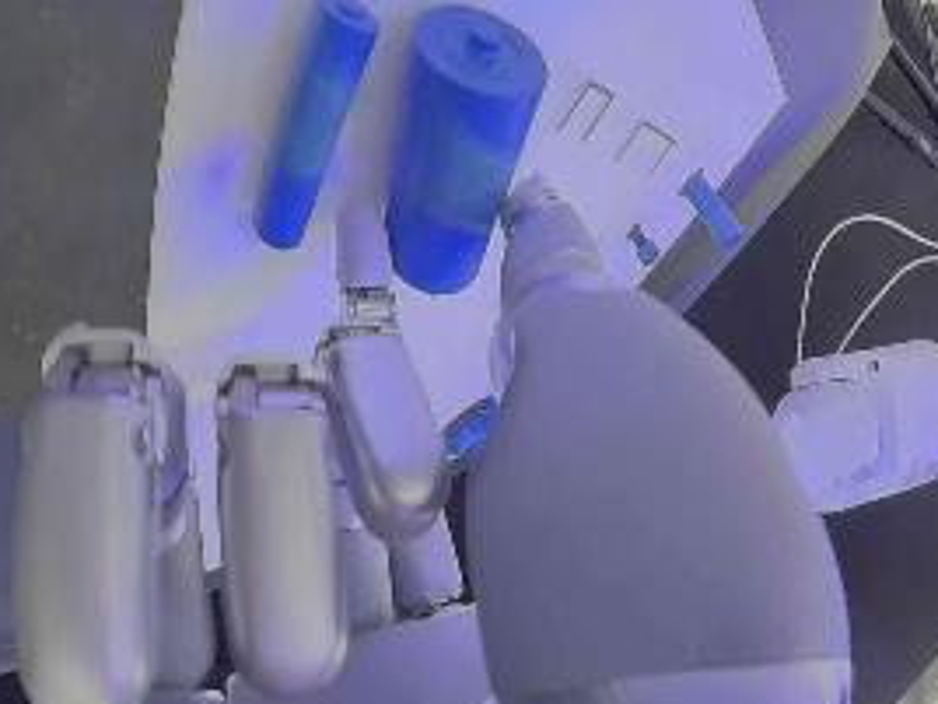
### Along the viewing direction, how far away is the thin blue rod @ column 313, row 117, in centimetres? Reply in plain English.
Seen from the camera, the thin blue rod @ column 313, row 117 lies at a depth of 9.1cm.

